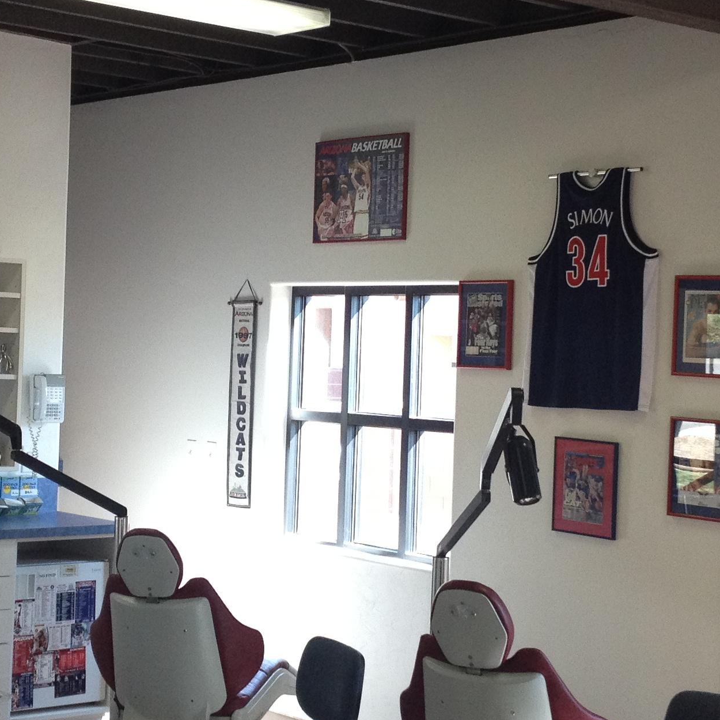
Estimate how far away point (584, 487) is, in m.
7.41
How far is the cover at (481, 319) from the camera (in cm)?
791.0
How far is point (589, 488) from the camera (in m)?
7.41
